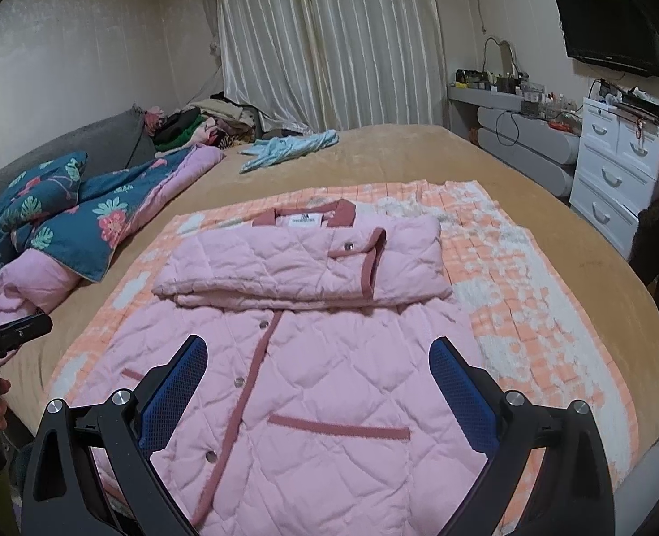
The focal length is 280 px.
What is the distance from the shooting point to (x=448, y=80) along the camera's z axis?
220.8 centimetres

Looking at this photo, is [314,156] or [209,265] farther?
[314,156]

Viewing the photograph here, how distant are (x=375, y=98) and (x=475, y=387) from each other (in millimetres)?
2911

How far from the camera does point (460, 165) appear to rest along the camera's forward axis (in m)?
0.85

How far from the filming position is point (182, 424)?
24.3 cm

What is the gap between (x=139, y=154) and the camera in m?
1.61

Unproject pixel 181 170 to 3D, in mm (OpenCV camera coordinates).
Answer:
(-751, -497, 1188)

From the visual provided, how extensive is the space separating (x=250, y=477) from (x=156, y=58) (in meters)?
3.45

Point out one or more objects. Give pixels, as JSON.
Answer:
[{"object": "white dresser", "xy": [621, 166]}]

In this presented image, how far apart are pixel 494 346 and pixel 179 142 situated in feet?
7.48

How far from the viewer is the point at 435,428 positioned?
0.718ft

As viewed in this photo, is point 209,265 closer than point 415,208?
Yes

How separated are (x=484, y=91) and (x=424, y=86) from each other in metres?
0.80

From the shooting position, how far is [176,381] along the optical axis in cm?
8.0

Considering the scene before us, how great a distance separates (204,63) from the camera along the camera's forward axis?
212.8 centimetres

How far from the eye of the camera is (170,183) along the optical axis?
1.04 m

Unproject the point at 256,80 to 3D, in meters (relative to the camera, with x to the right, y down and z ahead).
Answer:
(-0.715, -1.894, 2.237)

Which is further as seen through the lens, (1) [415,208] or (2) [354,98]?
(2) [354,98]
